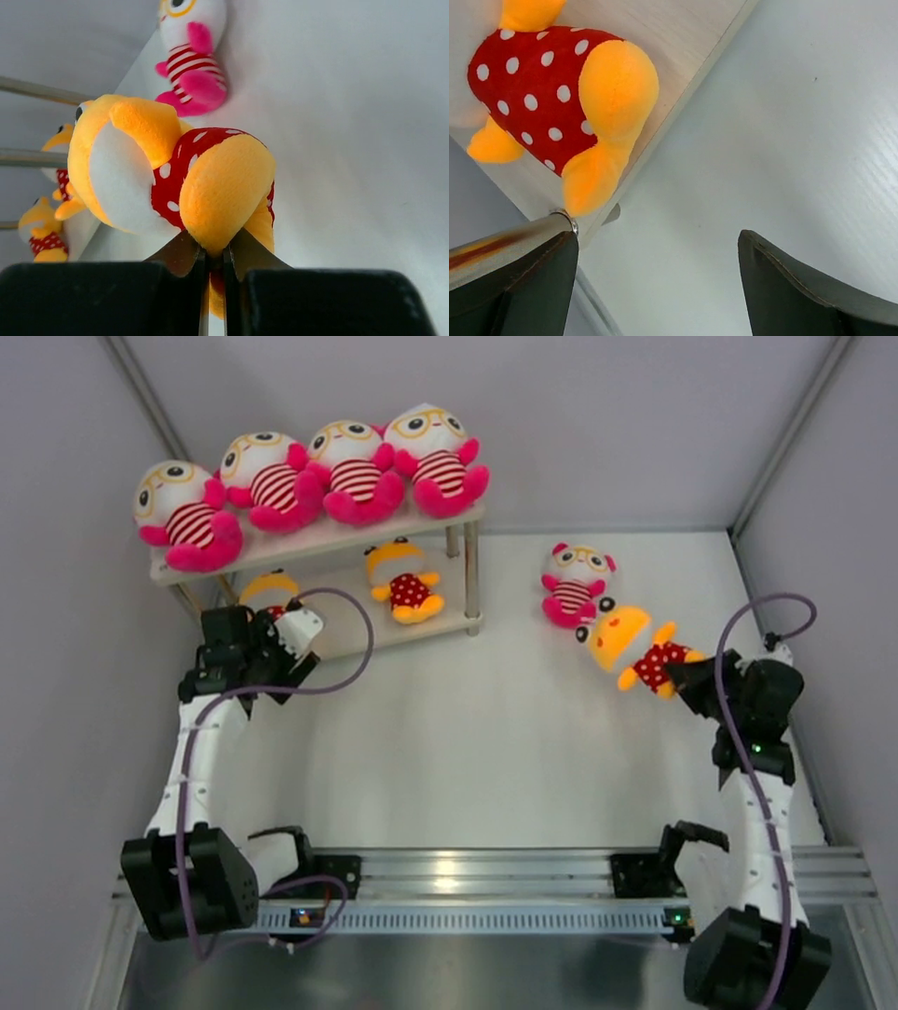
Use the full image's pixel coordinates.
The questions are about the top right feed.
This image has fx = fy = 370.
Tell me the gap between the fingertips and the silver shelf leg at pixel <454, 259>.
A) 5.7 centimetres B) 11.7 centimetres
B
